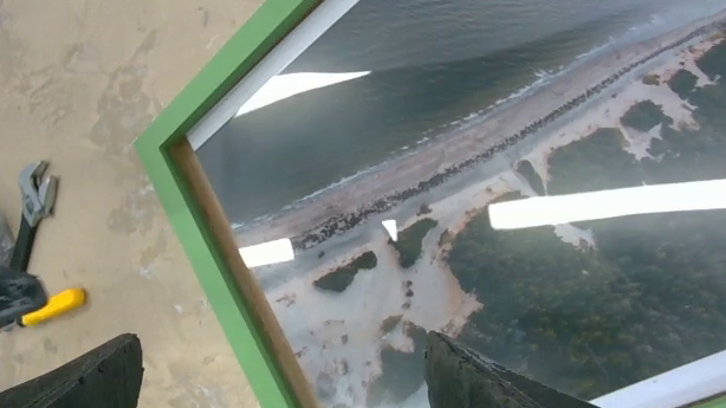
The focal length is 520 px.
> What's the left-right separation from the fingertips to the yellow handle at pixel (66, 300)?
left: 20.1 centimetres
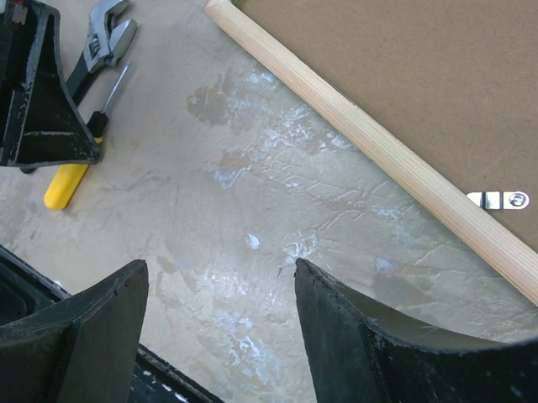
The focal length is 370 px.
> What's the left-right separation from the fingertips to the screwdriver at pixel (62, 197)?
left: 13.9 centimetres
